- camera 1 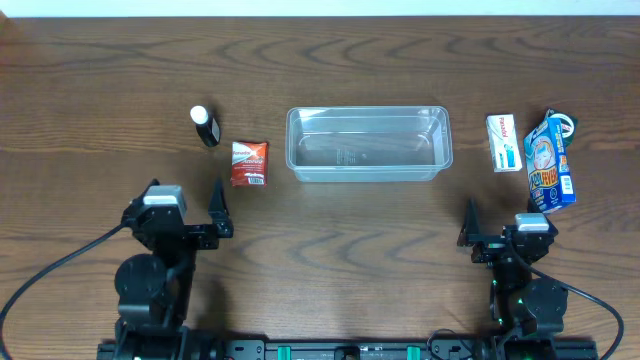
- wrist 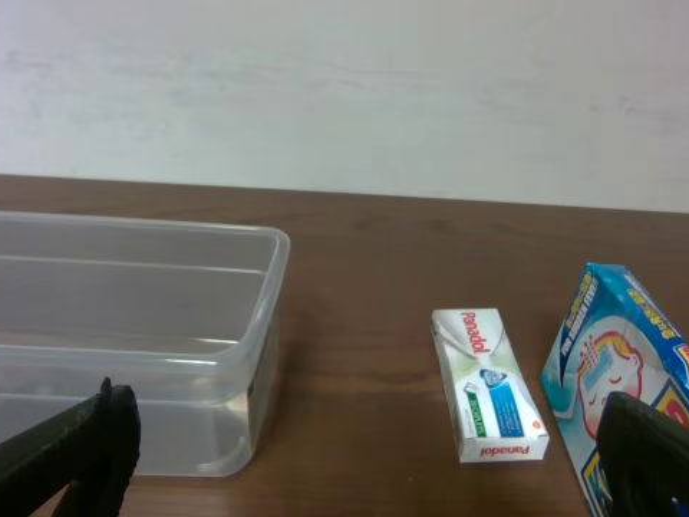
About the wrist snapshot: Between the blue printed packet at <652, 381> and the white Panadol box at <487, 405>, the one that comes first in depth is the blue printed packet.
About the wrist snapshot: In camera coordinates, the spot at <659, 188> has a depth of 58.9 cm.
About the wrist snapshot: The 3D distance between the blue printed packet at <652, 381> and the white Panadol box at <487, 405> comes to 9.3 cm.
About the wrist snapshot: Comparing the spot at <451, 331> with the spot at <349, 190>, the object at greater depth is the spot at <349, 190>.
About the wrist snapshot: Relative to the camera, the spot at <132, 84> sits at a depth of 56.1 cm.
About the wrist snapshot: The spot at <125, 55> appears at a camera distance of 54.5 cm.
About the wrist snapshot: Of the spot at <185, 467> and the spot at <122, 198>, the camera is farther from the spot at <122, 198>.
